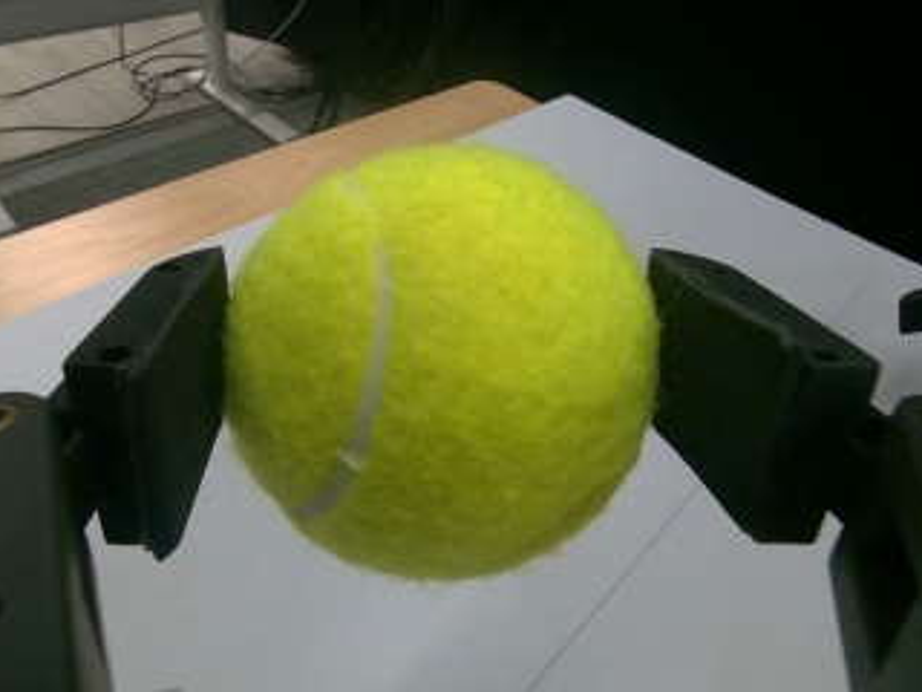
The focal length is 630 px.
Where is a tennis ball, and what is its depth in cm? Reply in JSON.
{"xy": [442, 324], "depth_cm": 8.0}
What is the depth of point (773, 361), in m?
0.08
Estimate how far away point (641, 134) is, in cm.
55.6
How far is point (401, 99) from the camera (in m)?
1.61
